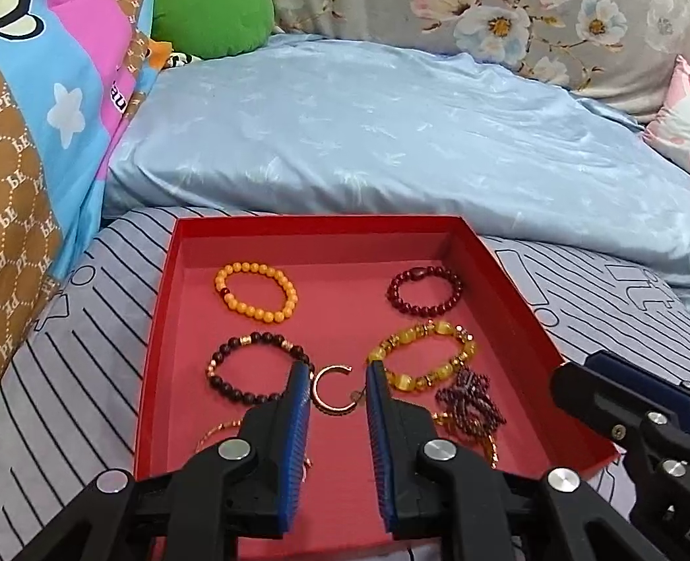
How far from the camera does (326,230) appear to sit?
1.064ft

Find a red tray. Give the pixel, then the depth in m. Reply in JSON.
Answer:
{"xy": [156, 346], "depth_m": 0.209}

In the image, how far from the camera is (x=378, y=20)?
936 millimetres

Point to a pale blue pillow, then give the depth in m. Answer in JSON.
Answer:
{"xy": [435, 148], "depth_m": 0.494}

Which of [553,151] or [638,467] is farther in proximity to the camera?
[553,151]

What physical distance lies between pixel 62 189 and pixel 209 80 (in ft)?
1.378

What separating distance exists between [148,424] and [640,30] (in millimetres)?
1410

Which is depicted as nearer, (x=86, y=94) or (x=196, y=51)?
(x=86, y=94)

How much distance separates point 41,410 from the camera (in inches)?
7.72

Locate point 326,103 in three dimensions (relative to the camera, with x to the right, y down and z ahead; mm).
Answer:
(-27, -269, 578)

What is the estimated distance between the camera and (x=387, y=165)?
0.430 metres

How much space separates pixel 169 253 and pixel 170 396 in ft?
0.318

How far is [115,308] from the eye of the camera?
0.904 feet

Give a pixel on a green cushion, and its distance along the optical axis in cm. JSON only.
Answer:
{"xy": [210, 10], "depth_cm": 72.5}

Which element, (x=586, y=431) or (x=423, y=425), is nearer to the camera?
(x=423, y=425)

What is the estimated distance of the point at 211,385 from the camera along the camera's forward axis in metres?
0.239

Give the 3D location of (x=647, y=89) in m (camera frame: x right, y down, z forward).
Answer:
(0.956, -0.586, 0.905)

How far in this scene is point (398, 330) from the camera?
0.298 m

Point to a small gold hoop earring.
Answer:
[315, 396]

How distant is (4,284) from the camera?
0.217 meters

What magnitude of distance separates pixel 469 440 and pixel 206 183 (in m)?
0.331
